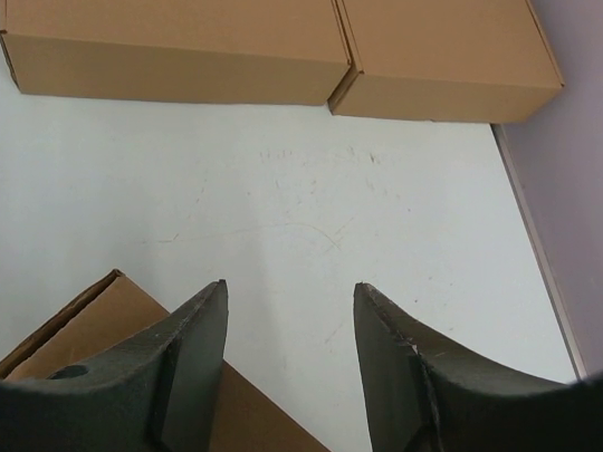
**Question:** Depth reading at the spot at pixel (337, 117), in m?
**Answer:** The camera is 0.435 m from the spot at pixel (337, 117).

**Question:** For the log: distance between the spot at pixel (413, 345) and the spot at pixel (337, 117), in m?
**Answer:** approx 0.370 m

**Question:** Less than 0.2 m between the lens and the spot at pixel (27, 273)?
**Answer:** no

